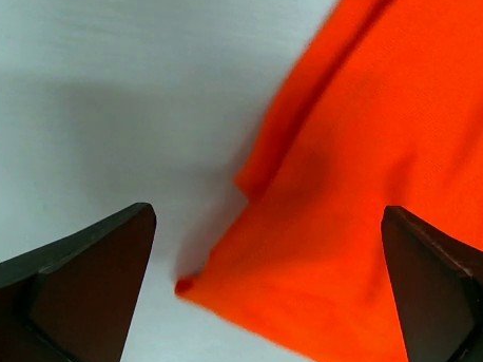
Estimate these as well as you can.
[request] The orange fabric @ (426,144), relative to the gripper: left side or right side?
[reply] Right.
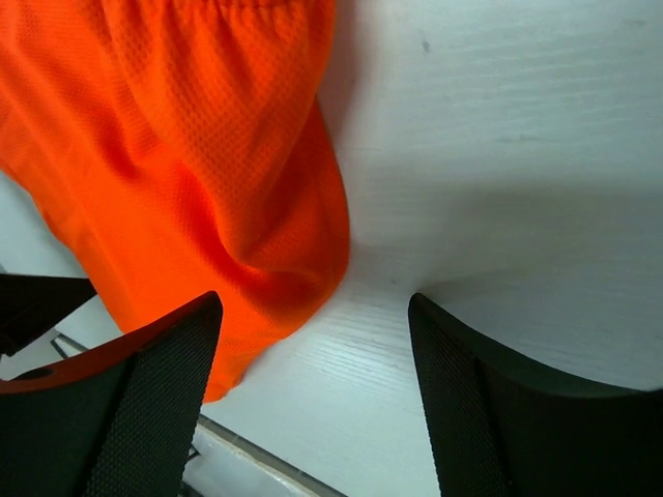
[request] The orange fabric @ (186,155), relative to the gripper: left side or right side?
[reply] Left.
